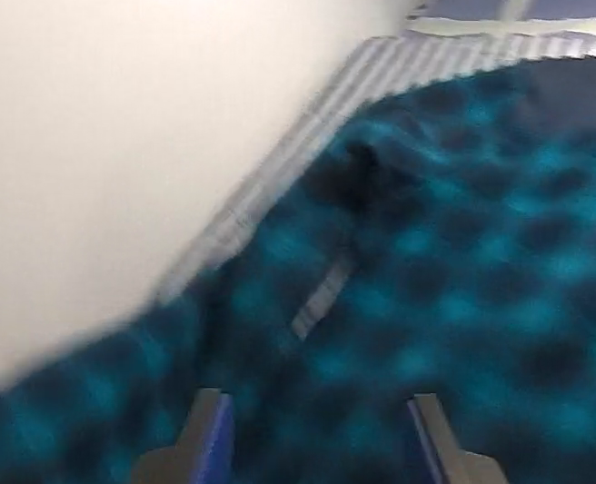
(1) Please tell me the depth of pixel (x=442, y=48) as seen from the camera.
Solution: It's roughly 628 mm from the lens.
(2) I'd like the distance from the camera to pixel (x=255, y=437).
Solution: The camera is 367 mm from pixel (x=255, y=437).
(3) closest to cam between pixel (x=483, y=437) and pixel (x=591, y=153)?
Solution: The nearer one is pixel (x=483, y=437).
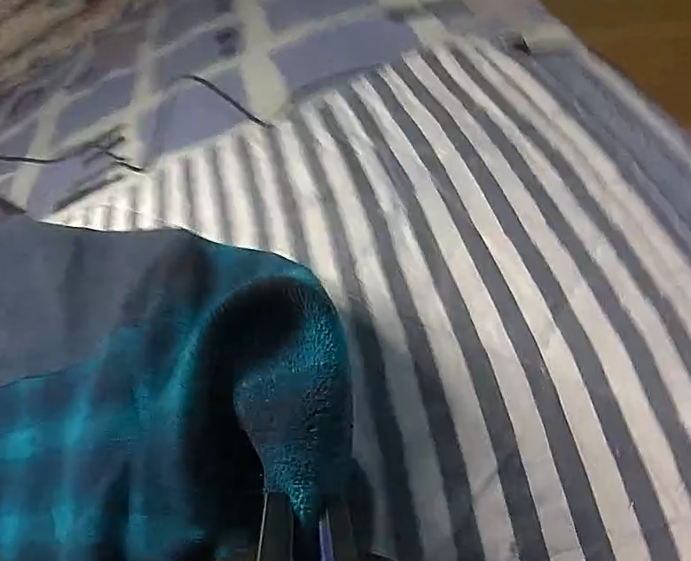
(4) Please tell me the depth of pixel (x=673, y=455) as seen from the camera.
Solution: It's roughly 178 mm from the lens.
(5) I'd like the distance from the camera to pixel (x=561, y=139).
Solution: The camera is 305 mm from pixel (x=561, y=139).
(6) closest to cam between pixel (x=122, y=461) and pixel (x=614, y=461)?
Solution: The nearer one is pixel (x=614, y=461).
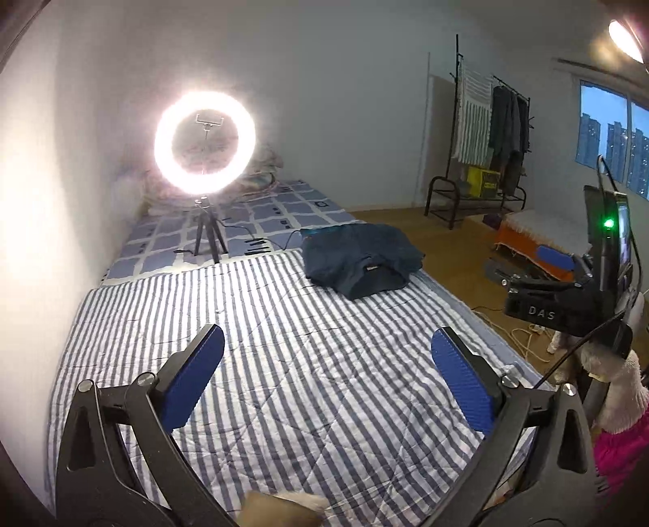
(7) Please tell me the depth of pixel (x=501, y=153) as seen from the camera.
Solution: It's roughly 1702 mm from the lens.
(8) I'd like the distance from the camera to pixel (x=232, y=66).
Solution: The camera is 1185 mm from pixel (x=232, y=66).
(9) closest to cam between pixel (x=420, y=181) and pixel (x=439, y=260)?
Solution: The nearer one is pixel (x=439, y=260).
